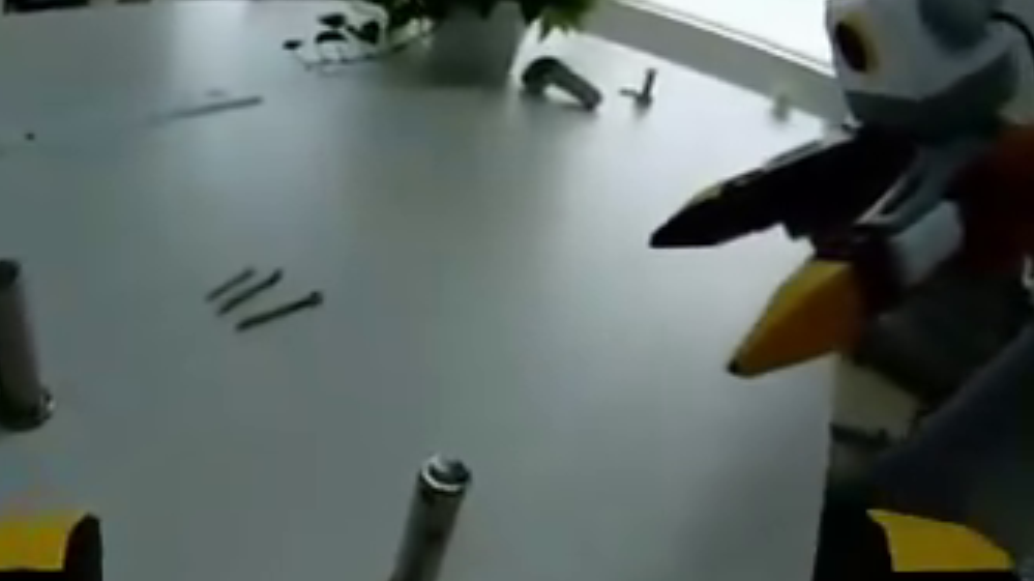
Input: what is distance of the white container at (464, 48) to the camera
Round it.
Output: ~37 inches
